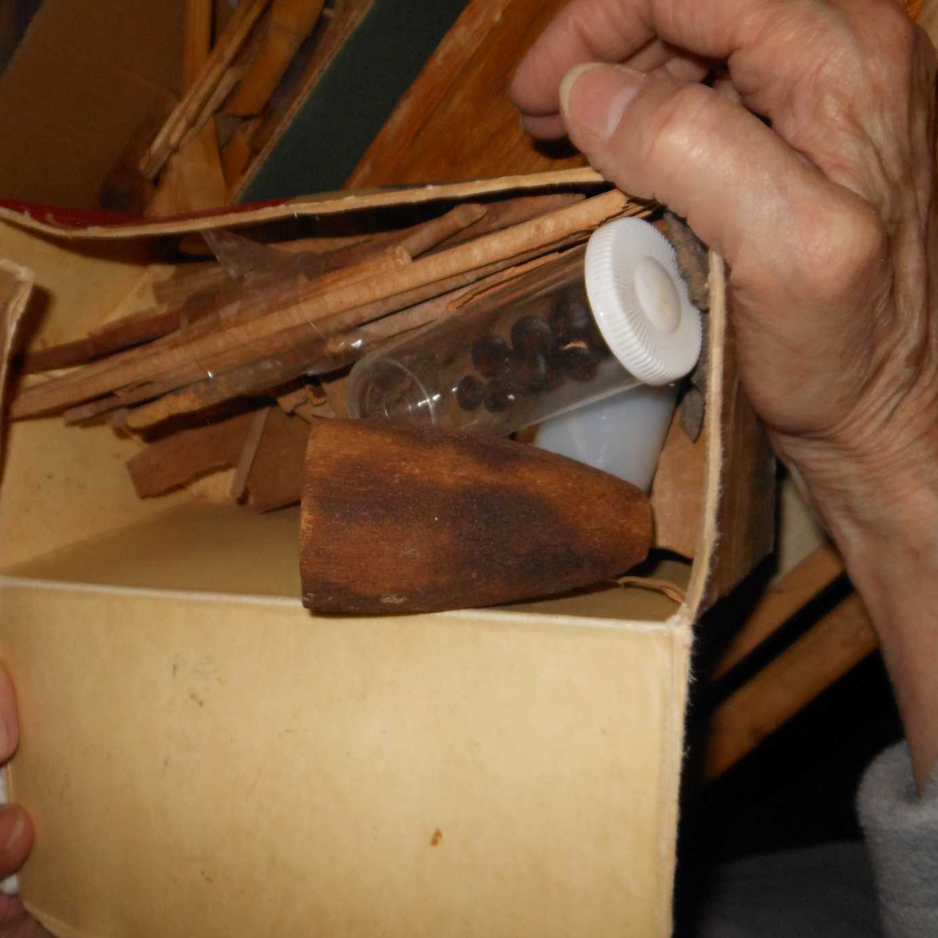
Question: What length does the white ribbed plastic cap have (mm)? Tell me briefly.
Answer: From one end to the other, the white ribbed plastic cap is roughly 41 mm.

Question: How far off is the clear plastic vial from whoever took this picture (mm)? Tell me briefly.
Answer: The clear plastic vial appears at a camera distance of 284 mm.

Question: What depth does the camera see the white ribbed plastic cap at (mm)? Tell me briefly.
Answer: The camera is separated from the white ribbed plastic cap by 229 mm.

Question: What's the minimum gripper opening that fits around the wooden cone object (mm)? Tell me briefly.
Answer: The wooden cone object has a width of 43 mm.

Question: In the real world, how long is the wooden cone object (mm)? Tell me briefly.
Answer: The length of the wooden cone object is about 84 mm.

